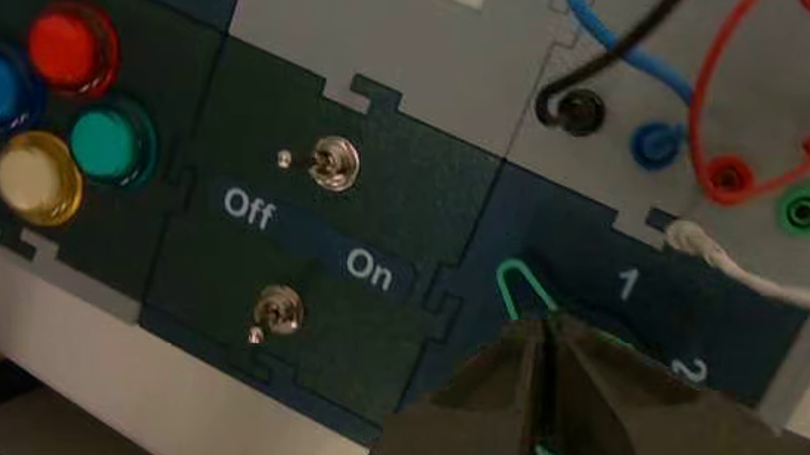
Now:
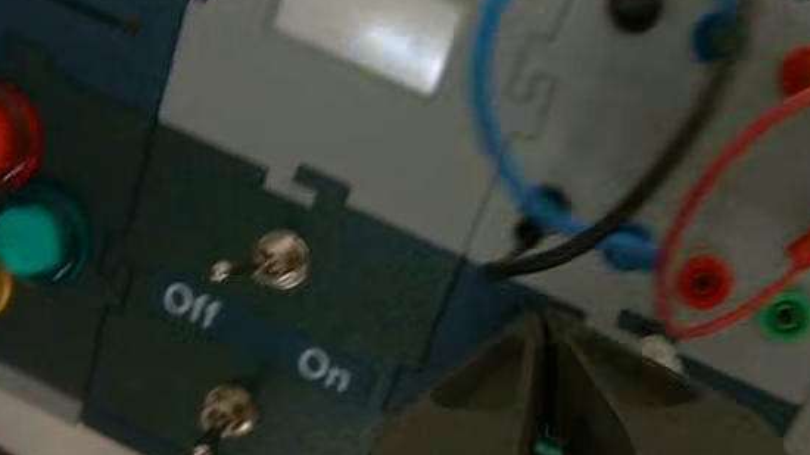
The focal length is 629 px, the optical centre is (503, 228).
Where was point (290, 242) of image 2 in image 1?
[343, 147]
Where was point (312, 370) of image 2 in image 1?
[359, 269]
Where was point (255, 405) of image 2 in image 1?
[302, 304]
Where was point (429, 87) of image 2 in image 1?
[476, 1]
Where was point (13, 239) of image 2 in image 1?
[89, 144]
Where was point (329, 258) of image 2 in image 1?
[378, 161]
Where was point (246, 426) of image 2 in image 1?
[293, 324]
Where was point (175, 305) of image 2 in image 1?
[234, 208]
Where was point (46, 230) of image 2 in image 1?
[119, 136]
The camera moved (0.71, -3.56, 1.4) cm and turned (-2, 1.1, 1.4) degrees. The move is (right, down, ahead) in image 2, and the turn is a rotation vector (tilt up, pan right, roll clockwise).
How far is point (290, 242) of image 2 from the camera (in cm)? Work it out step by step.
In image 1: (343, 147)
Lens distortion: small
Corrected for the turn = (343, 147) rotated by (2, -1.1, -1.4) degrees = (327, 128)
Shift in y = 128 - 242 = -114 px
Pixels from centre = 128 - 228 = -100 px
Depth = (focal length * move down - pixels from centre * move ahead) / shift = (629 * (-3.56) - (-100) * 1.4) / (-114) = (-2239.24 - (-140)) / (-114) = -2099.24 / (-114) = 18.4 cm
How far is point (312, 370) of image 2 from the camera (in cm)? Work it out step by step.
In image 1: (359, 269)
Lens distortion: small
Corrected for the turn = (359, 269) rotated by (2, -1.1, -1.4) degrees = (347, 251)
Shift in y = 251 - 370 = -119 px
Pixels from centre = 251 - 228 = 23 px
Depth = (focal length * move down - pixels from centre * move ahead) / shift = (629 * (-3.56) - 23 * 1.4) / (-119) = (-2239.24 - 32.2) / (-119) = -2271.44 / (-119) = 19.1 cm
